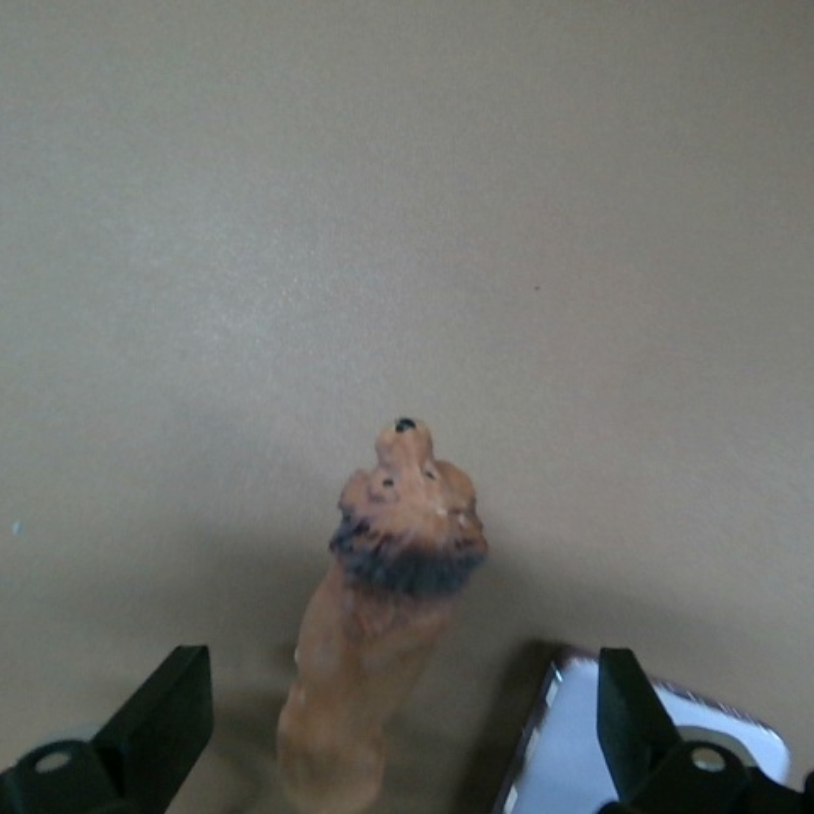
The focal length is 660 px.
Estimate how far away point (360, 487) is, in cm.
13.6
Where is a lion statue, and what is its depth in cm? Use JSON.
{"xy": [384, 594], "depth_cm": 13.5}
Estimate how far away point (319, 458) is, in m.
0.192
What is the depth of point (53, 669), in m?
0.182
